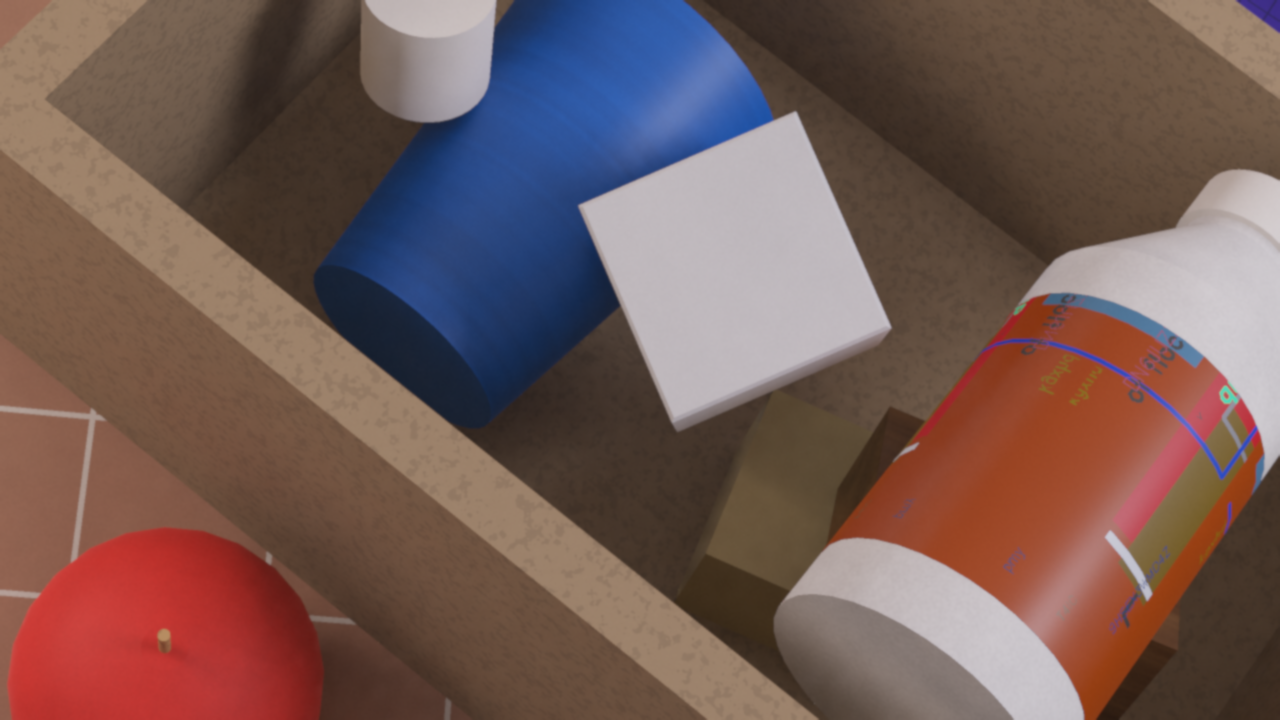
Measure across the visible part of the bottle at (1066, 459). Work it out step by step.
Actual size ≈ 6.0 cm
Opposite edges: (961, 376), (1200, 566)
Size in pixels = √((1200 - 961)² + (566 - 376)²) = 305 px
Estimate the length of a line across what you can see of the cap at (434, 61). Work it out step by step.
Actual size ≈ 2.8 cm
Opposite edges: (361, 61), (490, 61)
Size in pixels = 490 - 361 = 129 px
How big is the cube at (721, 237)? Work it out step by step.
Actual size ≈ 5.0 cm
Opposite edges: (687, 158), (785, 384)
Size in pixels = √((785 - 687)² + (384 - 158)²) = 246 px
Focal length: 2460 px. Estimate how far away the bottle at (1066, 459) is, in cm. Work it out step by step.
Distance from the camera = focal length · actual size / size in pixels = 2460 · 6.0 / 305 = 48.4 cm
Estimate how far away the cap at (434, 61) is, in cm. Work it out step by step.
Distance from the camera = focal length · actual size / size in pixels = 2460 · 2.8 / 129 = 53.4 cm
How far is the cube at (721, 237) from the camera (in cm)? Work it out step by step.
Distance from the camera = focal length · actual size / size in pixels = 2460 · 5.0 / 246 = 50.0 cm
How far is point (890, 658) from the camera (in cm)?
46.8
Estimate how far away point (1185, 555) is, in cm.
48.4
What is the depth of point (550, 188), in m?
0.545
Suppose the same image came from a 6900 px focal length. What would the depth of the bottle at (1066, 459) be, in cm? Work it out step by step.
Distance from the camera = focal length · actual size / size in pixels = 6900 · 6.0 / 305 = 135.7 cm
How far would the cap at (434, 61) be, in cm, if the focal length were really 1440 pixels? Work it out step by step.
Distance from the camera = focal length · actual size / size in pixels = 1440 · 2.8 / 129 = 31.3 cm
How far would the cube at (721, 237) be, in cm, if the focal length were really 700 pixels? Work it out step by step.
Distance from the camera = focal length · actual size / size in pixels = 700 · 5.0 / 246 = 14.2 cm
